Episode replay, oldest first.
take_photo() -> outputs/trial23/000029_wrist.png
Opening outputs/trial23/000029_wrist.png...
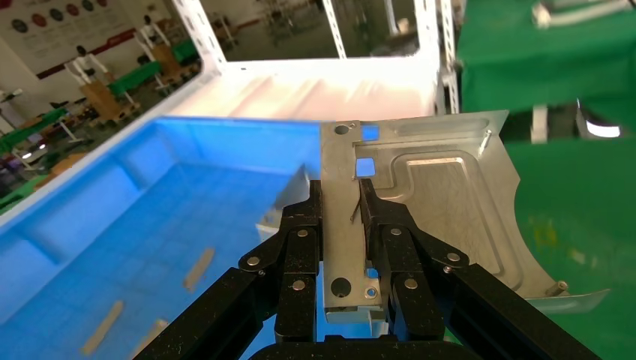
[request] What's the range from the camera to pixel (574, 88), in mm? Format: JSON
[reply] {"result_mm": 1179}
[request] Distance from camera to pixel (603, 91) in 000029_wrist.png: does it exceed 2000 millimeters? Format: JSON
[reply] {"result": false}
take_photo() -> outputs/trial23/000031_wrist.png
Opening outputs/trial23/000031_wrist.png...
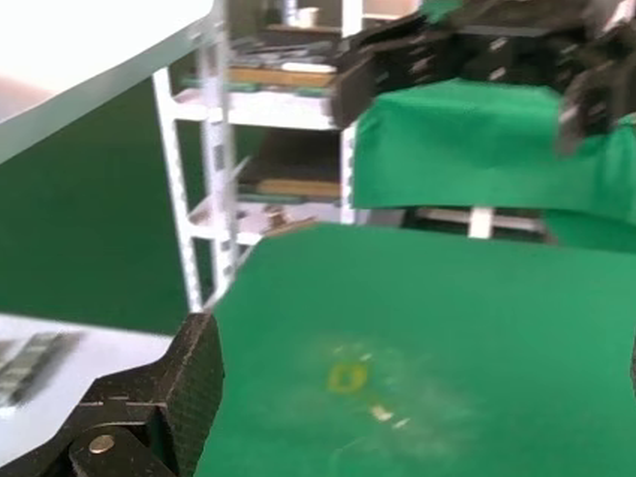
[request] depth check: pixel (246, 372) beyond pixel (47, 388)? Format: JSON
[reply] {"result": false}
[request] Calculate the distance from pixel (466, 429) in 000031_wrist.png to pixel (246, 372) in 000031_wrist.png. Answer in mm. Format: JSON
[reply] {"result_mm": 202}
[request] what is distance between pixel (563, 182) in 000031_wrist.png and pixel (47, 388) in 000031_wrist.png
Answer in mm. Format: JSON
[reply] {"result_mm": 1083}
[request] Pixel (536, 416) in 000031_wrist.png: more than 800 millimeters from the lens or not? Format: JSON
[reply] {"result": false}
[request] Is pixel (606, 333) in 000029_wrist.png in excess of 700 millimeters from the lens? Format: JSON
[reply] {"result": false}
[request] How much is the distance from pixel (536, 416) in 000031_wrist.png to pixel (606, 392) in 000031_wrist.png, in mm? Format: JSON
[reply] {"result_mm": 80}
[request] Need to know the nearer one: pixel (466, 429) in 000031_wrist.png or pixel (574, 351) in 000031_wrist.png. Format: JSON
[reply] {"result": "pixel (466, 429) in 000031_wrist.png"}
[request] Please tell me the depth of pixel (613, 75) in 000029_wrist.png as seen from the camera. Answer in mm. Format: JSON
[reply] {"result_mm": 1116}
